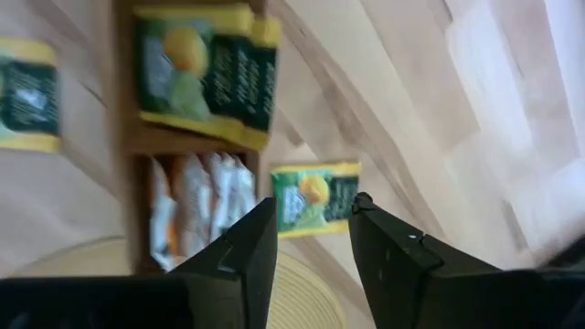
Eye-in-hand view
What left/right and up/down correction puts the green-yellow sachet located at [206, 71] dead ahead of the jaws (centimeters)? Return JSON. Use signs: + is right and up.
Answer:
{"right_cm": -5.5, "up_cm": 4.6}
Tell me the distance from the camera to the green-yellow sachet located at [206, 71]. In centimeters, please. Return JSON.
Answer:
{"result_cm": 15.6}
